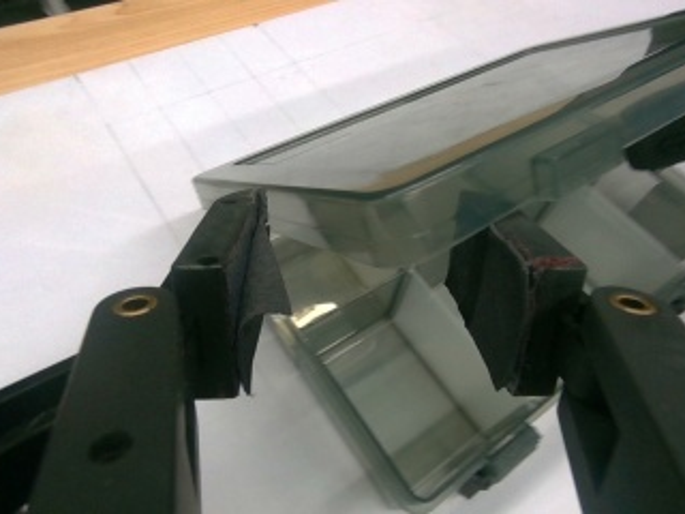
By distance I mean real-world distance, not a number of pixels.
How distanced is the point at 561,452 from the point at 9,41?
15.78 inches

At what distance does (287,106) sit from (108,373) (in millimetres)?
240

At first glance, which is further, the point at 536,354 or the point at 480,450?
the point at 480,450

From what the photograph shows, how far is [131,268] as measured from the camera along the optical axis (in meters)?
0.207

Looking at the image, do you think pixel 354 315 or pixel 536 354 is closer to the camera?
pixel 536 354

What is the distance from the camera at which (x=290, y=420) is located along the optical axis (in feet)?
0.584

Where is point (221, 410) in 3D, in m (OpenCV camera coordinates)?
(-0.046, 0.059, 0.178)

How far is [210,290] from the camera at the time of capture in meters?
0.078

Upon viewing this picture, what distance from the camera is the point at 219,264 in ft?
0.257

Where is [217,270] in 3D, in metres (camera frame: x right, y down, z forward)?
(-0.021, 0.002, 0.077)

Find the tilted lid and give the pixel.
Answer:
(482, 118)

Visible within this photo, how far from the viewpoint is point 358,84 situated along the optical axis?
0.296m

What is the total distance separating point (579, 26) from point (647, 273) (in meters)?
0.260

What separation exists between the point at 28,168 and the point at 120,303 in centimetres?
20.4

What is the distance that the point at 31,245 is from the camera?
0.207 meters

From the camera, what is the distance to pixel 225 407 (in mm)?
178

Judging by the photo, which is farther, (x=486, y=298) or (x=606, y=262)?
(x=606, y=262)

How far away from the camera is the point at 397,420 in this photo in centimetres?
18.1
